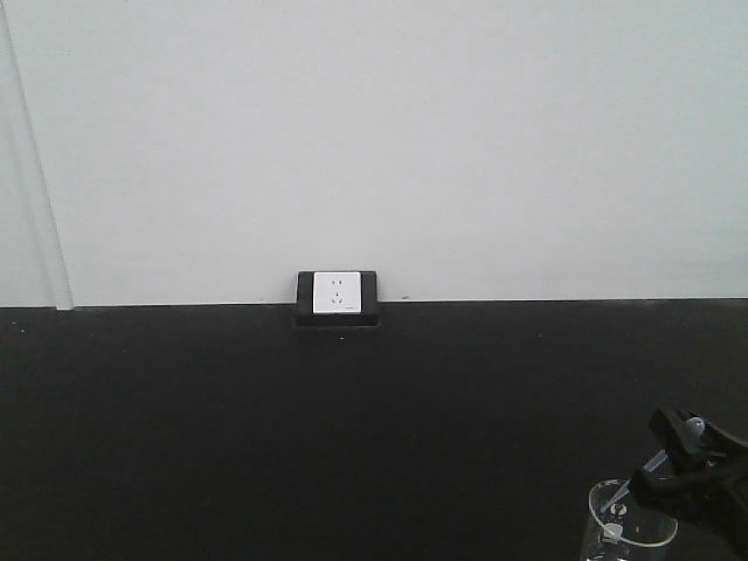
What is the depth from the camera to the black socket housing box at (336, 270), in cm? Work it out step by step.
Actual size ≈ 14.5 cm
Edges: (298, 271), (375, 270)
Size in pixels = √((375 - 298)² + (271 - 270)²) = 77 px
Focal length ≈ 580 px
Depth = focal length × actual size / size in pixels = 580 × 14.5 / 77 = 109.2 cm
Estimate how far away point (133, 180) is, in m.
1.00
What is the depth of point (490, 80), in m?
0.95
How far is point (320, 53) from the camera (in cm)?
92.4
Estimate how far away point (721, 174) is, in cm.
103.1
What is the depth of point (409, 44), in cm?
92.3
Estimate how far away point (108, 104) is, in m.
0.95
